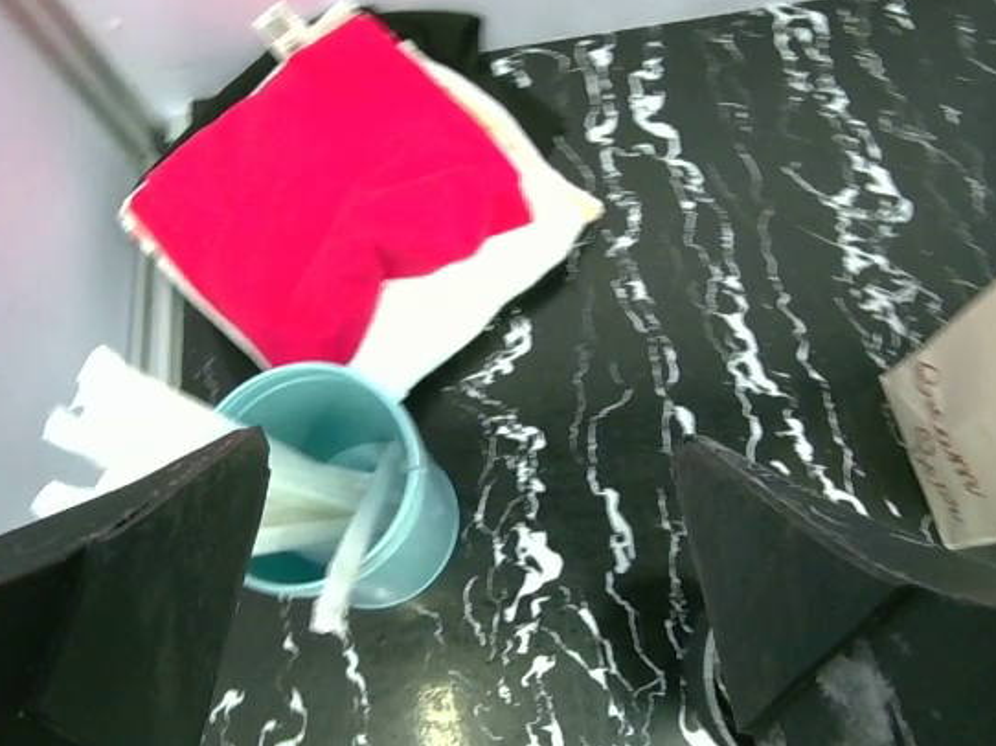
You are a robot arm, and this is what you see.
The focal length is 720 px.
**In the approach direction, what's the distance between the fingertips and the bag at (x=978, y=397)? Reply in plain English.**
Measured along the approach axis, the fingertips are short of the bag at (x=978, y=397) by 14.2 centimeters.

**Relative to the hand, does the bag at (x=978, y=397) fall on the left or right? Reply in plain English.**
Compared with the jaws, the bag at (x=978, y=397) is off to the right.

